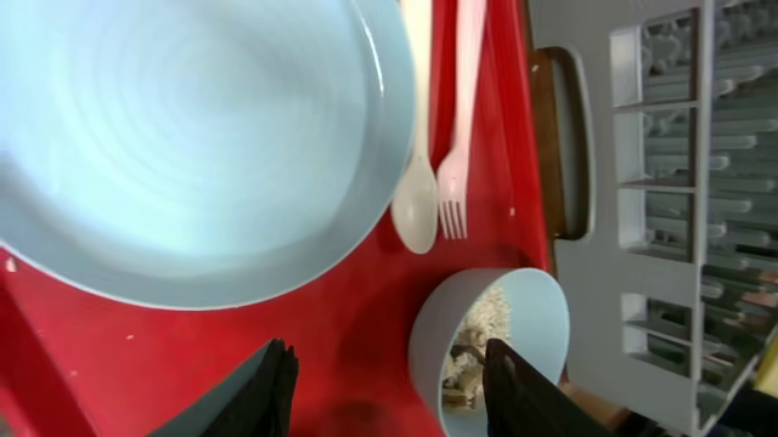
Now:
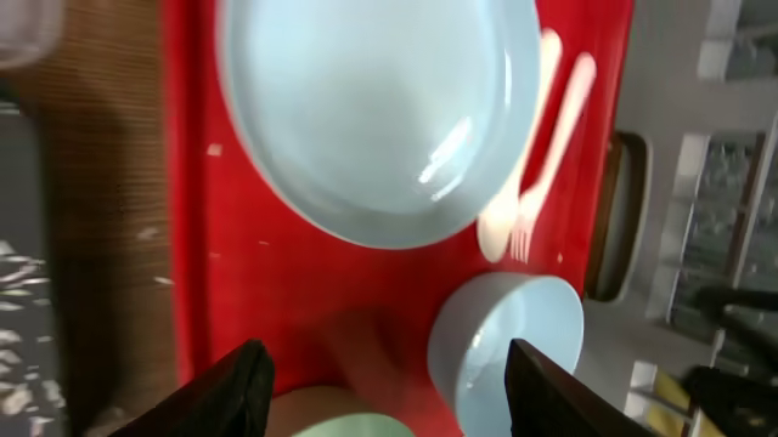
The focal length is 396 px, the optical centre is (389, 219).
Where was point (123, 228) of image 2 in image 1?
out of view
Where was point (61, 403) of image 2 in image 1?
out of view
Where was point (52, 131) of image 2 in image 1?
out of view
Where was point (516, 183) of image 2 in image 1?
[425, 154]
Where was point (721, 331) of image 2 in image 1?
[700, 246]
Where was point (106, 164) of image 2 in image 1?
out of view
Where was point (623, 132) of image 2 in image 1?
[544, 48]
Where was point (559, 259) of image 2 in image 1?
[511, 212]
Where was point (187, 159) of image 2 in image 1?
out of view
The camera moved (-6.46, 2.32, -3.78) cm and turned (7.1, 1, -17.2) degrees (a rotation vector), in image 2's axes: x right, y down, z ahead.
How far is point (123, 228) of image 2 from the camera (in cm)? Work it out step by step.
In image 1: out of view, so can't triangulate
Depth ~ 16.7 cm
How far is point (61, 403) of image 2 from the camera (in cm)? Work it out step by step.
In image 1: out of view, so can't triangulate
Depth ~ 16.7 cm
